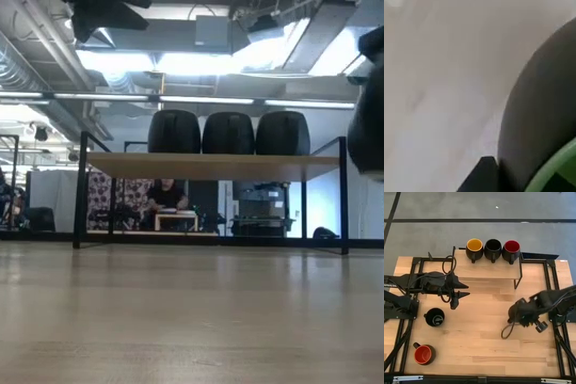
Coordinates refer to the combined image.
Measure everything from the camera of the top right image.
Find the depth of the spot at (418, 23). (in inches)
Its depth is about 9.5 inches.
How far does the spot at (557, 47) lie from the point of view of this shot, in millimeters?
It's about 97 millimeters away.
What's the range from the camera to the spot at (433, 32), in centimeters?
Approximately 24.2 centimeters.
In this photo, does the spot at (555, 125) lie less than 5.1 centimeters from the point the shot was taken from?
no
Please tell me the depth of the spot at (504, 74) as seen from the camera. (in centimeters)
Roughly 24.7 centimeters.
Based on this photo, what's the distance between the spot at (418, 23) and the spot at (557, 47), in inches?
approx 6.3 inches
